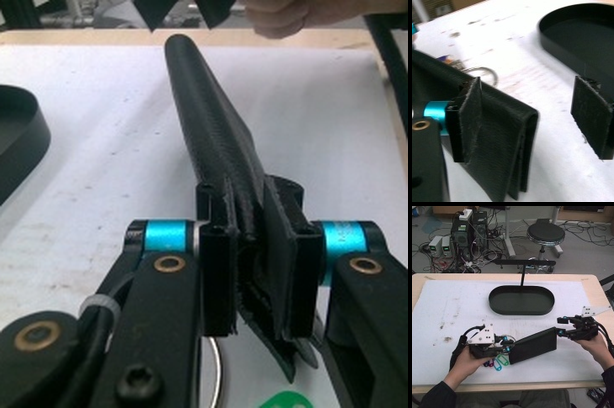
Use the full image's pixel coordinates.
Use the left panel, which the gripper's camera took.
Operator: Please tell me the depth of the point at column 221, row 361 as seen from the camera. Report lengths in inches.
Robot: 6.9 in
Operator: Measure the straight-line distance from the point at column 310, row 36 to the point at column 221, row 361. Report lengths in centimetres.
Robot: 41.8 cm
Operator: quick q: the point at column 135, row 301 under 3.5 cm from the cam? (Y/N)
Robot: N
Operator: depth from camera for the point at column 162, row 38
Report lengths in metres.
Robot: 0.488 m
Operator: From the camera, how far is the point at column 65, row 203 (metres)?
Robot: 0.266 m
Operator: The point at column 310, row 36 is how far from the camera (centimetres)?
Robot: 45.5 cm
